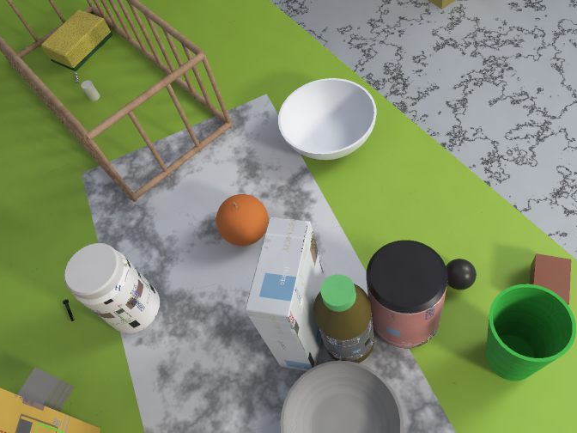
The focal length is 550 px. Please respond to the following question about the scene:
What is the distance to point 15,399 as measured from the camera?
17.93 inches

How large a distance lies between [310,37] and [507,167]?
90.8cm

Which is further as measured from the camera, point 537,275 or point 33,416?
point 537,275

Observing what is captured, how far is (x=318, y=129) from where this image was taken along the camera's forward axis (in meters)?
0.745

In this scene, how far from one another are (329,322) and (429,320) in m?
0.099

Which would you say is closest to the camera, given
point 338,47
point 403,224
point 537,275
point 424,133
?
point 537,275

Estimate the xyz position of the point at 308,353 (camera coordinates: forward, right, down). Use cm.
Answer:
(53.5, 2.0, 13.4)

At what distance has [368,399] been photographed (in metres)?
0.550

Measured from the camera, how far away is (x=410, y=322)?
50.6 centimetres

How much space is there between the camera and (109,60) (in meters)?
0.901

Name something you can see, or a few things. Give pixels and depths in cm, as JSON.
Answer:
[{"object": "can", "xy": [406, 292], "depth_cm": 49.2}, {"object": "jar", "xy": [112, 288], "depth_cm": 55.3}, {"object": "bottle", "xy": [344, 319], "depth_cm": 48.7}, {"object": "cube", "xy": [45, 389], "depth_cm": 58.4}]

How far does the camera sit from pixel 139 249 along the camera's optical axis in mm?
698

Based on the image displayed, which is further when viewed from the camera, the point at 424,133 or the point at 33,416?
the point at 424,133

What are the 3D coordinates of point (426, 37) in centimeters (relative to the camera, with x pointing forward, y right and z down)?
(184.6, 46.7, -60.6)

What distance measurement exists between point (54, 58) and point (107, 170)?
11.81 inches

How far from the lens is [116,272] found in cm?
55.1

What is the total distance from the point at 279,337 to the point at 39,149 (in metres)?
0.534

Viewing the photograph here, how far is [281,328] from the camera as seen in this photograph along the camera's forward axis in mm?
470
